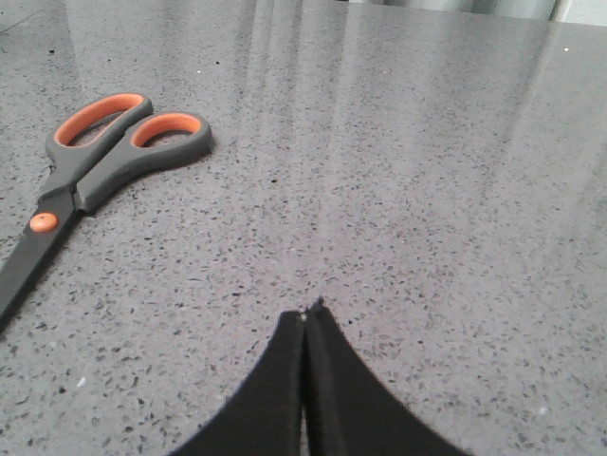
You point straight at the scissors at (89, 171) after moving 10.2 centimeters to the left and 1.4 centimeters up.
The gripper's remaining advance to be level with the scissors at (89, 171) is 11.8 centimeters.
